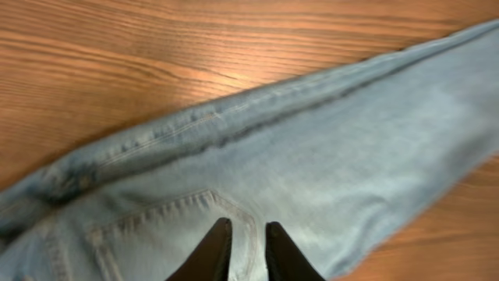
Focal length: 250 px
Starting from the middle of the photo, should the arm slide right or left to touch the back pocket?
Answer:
left
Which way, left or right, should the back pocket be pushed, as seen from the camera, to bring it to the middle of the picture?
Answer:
right
